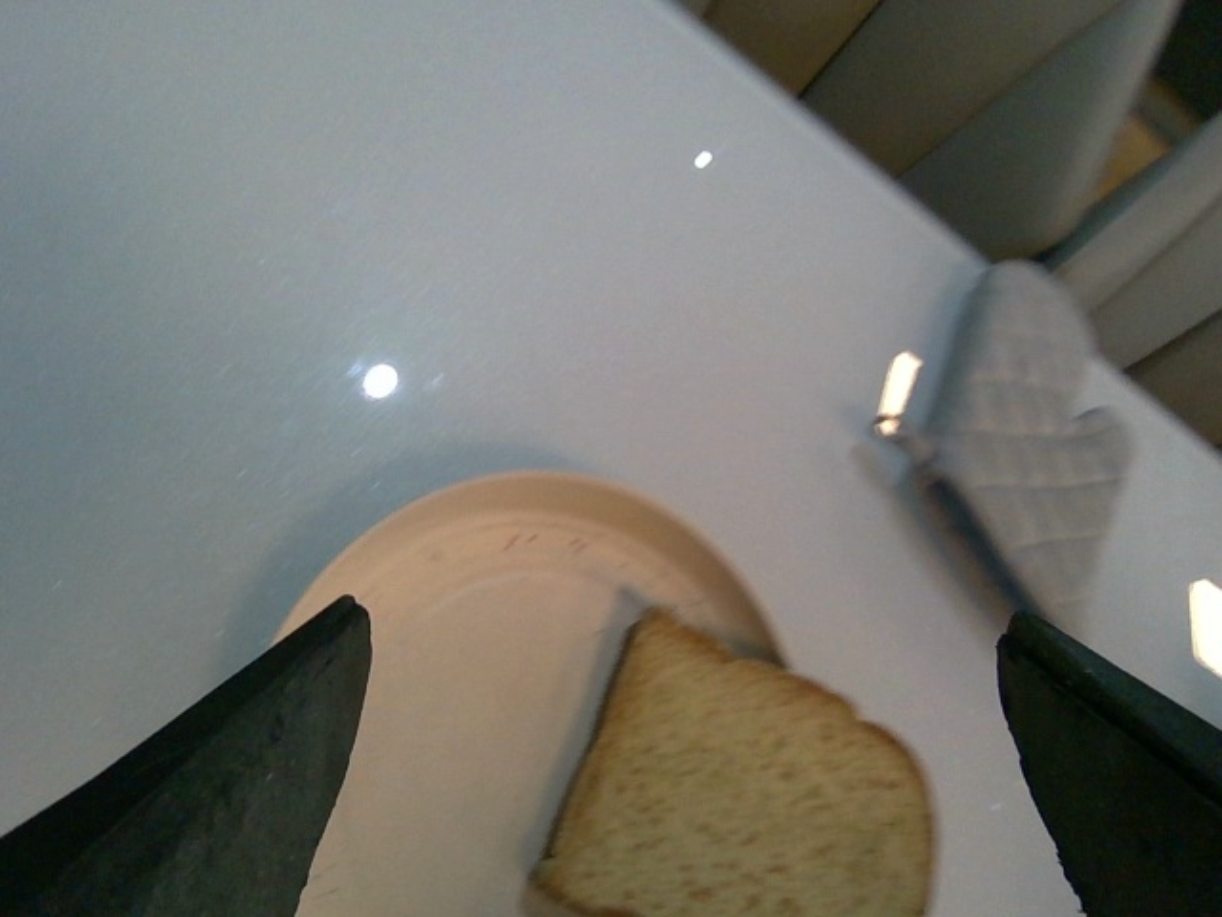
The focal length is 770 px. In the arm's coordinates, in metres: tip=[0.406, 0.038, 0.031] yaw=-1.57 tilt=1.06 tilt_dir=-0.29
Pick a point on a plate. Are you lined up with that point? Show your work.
Plate: at (503, 587)
Going straight down, the gripper lands at: (349, 760)
Gap right in the image ~ 0.046 m
Gap up in the image ~ 0.068 m
Image right, in the arm's axes = (cos(yaw), sin(yaw)) = (cos(-1.57), sin(-1.57)) = (0.001, -1.000)
Image up, in the arm's axes = (-sin(yaw), cos(yaw)) = (1.000, 0.001)
Move = gap right * image right + gap up * image up = 0.046 * (0.001, -1.000) + 0.068 * (1.000, 0.001) = (0.068, -0.046) m
Target = tip + move = (0.406, 0.038) + (0.068, -0.046) = (0.474, -0.008) m
Distance to move = sqrt(0.068**2 + (-0.046)**2) = 0.082 m
Lined up (within 0.02 m)? 0.082 >= 0.02, so no
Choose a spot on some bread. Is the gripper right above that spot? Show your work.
Bread: at (732, 793)
Going straight down, the gripper lands at: (349, 760)
Gap right in the image ~ 0.134 m
Gap up in the image ~ -0.007 m
Image right, in the arm's axes = (cos(yaw), sin(yaw)) = (cos(-1.57), sin(-1.57)) = (0.001, -1.000)
Image up, in the arm's axes = (-sin(yaw), cos(yaw)) = (1.000, 0.001)
Move = gap right * image right + gap up * image up = 0.134 * (0.001, -1.000) + (-0.007) * (1.000, 0.001) = (-0.007, -0.134) m
Target = tip + move = (0.406, 0.038) + (-0.007, -0.134) = (0.399, -0.096) m
Distance to move = sqrt((-0.007)**2 + (-0.134)**2) = 0.134 m
Lined up (within 0.02 m)? 0.134 >= 0.02, so no
